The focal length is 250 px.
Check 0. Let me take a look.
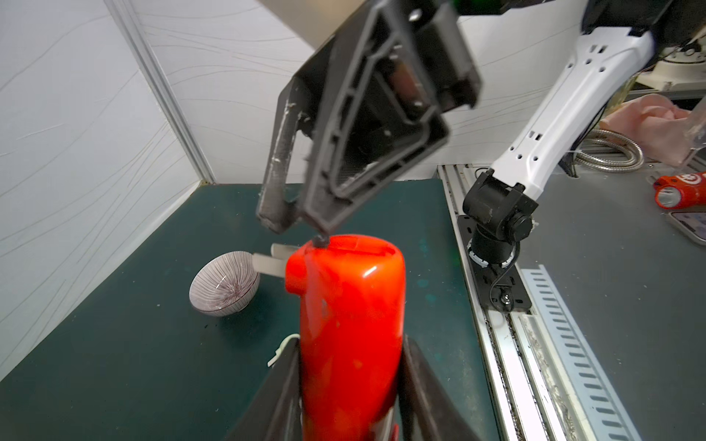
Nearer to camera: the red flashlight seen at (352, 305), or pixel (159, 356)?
The red flashlight seen at (352, 305)

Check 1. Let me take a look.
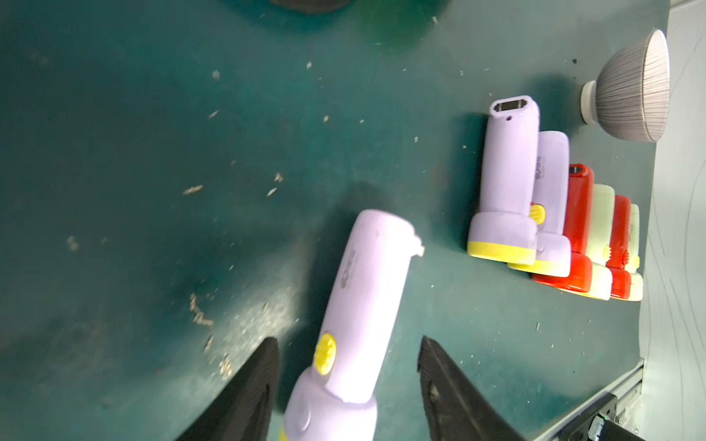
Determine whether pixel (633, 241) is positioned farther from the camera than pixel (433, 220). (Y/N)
Y

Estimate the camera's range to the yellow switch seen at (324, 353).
122mm

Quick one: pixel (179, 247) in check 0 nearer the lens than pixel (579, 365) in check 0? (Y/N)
N

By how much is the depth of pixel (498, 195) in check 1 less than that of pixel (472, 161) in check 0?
483mm

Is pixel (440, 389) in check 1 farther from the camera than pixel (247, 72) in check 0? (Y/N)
N

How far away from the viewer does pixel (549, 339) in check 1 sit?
299mm

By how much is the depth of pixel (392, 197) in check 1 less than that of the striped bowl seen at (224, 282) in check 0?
279mm

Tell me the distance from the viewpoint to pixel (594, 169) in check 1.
343mm

